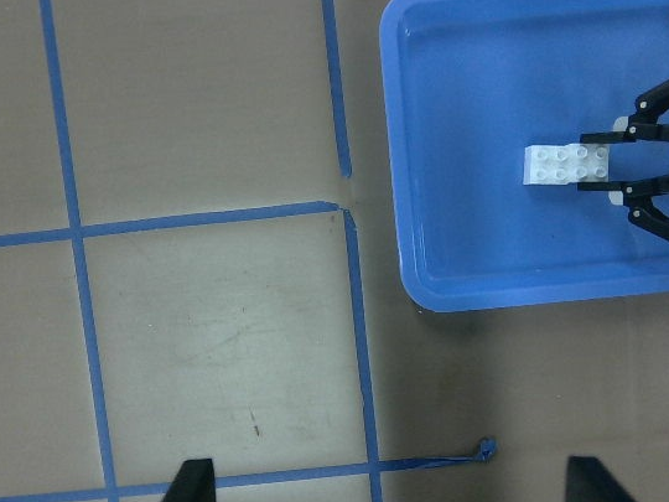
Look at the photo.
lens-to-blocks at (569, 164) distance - 474 millimeters
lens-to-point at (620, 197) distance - 441 millimeters
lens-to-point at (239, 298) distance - 513 millimeters
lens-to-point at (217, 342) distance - 517 millimeters
